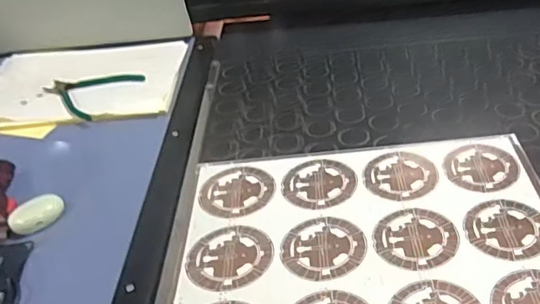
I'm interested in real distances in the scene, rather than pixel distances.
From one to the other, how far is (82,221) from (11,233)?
9.8 cm

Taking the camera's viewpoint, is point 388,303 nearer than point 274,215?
Yes

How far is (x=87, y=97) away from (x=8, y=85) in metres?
0.17

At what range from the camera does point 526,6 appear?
3.212 ft

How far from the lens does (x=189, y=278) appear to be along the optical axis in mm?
571

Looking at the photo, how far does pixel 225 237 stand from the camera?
0.61m

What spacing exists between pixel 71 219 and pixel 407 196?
0.40m

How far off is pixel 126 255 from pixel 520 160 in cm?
47.2

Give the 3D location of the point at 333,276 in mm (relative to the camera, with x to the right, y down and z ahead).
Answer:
(64, 126, 538)

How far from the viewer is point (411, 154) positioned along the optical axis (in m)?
0.67

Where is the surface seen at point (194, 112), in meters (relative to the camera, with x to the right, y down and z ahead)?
(-0.107, -0.057, 0.830)

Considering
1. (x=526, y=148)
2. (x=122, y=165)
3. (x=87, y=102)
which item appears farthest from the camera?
(x=87, y=102)

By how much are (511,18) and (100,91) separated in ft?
2.33

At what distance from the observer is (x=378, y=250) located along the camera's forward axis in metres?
0.56

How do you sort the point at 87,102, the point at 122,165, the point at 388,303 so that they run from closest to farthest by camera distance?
1. the point at 388,303
2. the point at 122,165
3. the point at 87,102

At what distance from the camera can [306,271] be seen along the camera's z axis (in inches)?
21.69

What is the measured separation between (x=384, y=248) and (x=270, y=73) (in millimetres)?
422

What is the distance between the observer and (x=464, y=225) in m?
0.56

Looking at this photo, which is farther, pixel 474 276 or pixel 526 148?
pixel 526 148

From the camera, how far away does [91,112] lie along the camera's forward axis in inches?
33.20

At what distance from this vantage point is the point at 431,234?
0.56 metres

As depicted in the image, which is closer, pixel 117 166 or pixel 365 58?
pixel 117 166

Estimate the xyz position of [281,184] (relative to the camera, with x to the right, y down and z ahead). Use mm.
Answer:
(16, 39, 668)
